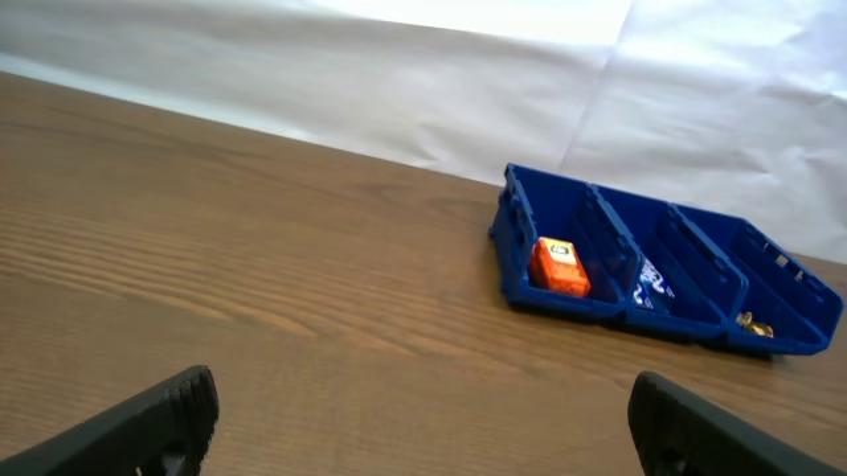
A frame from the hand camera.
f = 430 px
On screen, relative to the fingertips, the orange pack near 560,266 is higher.
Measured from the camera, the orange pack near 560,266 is 0.389 meters away.
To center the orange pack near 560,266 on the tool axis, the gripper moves 0.115 meters to the right and 0.122 meters down.
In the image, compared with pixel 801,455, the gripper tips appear higher.
